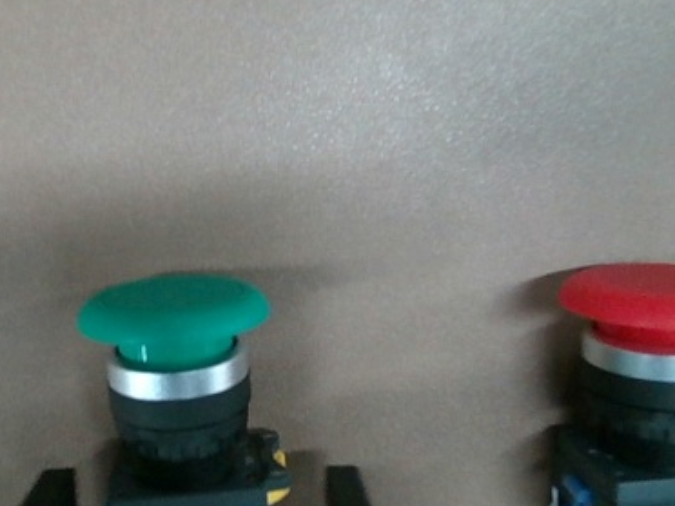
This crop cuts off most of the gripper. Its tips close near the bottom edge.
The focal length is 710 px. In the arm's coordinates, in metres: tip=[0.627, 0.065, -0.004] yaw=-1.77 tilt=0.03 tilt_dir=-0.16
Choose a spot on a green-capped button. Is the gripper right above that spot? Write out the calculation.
Green-capped button: at (175, 316)
Where the gripper would land: (199, 499)
Gap right in the image ≈ -0.003 m
Gap up in the image ≈ 0.048 m
Image right, in the arm's axes = (cos(yaw), sin(yaw)) = (cos(-1.77), sin(-1.77)) = (-0.198, -0.980)
Image up, in the arm's axes = (-sin(yaw), cos(yaw)) = (0.980, -0.198)
Move = gap right · image right + gap up · image up = -0.003 · (-0.198, -0.980) + 0.048 · (0.980, -0.198) = (0.048, -0.007) m
New position = tip + move = (0.627, 0.065) + (0.048, -0.007) = (0.675, 0.058) m
Length of the move = √(0.048² + (-0.007)²) = 0.049 m
Lined up (within 0.02 m)? 0.049 ≥ 0.02, so no
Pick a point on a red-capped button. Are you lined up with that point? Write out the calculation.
Red-capped button: at (663, 300)
Where the gripper would land: (199, 499)
Gap right in the image ≈ 0.093 m
Gap up in the image ≈ 0.050 m
Image right, in the arm's axes = (cos(yaw), sin(yaw)) = (cos(-1.77), sin(-1.77)) = (-0.198, -0.980)
Image up, in the arm's axes = (-sin(yaw), cos(yaw)) = (0.980, -0.198)
Move = gap right · image right + gap up · image up = 0.093 · (-0.198, -0.980) + 0.050 · (0.980, -0.198) = (0.031, -0.101) m
New position = tip + move = (0.627, 0.065) + (0.031, -0.101) = (0.658, -0.036) m
Length of the move = √(0.031² + (-0.101)²) = 0.106 m
Lined up (within 0.02 m)? 0.106 ≥ 0.02, so no
